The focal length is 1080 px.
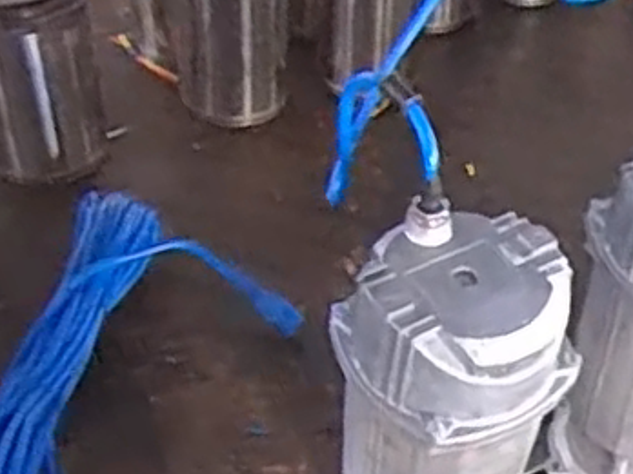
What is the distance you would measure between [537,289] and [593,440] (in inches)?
10.80

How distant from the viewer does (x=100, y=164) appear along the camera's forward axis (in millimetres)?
1207

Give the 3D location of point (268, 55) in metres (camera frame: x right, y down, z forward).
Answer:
(-0.050, -0.193, 1.164)

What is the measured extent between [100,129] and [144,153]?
0.196 feet

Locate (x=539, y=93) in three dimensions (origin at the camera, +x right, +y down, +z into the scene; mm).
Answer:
(288, -186, 1378)

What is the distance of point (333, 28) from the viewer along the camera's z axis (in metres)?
1.219

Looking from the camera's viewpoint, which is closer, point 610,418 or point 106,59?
point 610,418

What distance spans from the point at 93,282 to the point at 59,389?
0.111m

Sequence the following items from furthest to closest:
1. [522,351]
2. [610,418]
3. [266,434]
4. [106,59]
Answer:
[106,59]
[266,434]
[610,418]
[522,351]

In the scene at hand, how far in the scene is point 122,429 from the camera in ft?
3.009

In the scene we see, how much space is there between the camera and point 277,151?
1.223 metres

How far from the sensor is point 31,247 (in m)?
1.029

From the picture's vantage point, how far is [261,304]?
0.997m

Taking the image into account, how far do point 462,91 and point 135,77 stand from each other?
1.406ft

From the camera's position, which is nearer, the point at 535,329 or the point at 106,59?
the point at 535,329

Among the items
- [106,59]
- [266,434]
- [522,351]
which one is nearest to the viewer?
[522,351]

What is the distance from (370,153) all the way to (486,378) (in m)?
0.600

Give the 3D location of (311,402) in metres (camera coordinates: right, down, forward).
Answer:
(-0.003, 0.145, 0.938)

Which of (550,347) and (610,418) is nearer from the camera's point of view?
(550,347)

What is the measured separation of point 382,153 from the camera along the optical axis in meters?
1.162

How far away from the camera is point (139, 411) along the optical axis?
92.8 cm

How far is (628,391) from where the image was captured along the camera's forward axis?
75.2 cm

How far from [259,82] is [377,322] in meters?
0.642
